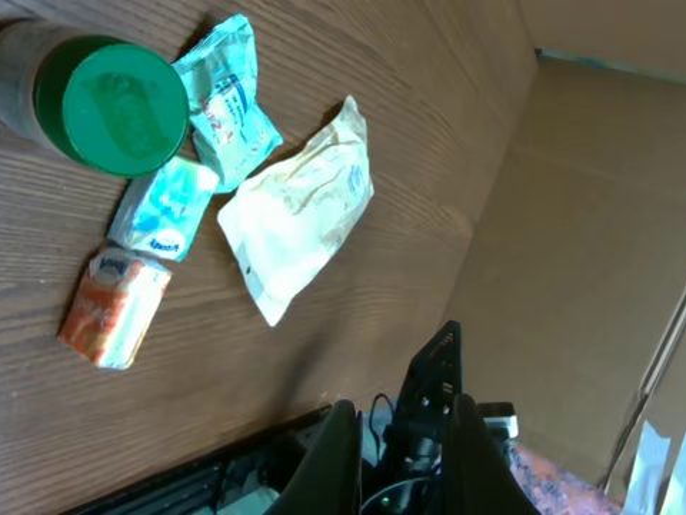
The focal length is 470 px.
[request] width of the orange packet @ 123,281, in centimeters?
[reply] I'd say 5.4 cm.
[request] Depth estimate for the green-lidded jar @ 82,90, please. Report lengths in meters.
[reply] It's roughly 0.208 m from the lens.
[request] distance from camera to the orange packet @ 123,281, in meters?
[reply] Its depth is about 0.308 m.
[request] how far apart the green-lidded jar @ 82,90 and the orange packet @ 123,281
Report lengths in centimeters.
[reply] Around 14.0 cm.
